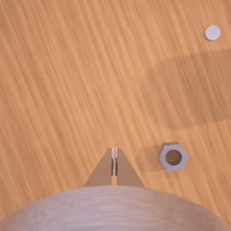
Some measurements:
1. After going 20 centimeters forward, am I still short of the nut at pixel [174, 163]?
No
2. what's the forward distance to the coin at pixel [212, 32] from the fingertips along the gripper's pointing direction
About 150 millimeters
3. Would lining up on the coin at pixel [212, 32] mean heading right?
Yes
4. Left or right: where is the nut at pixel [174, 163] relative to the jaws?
Right
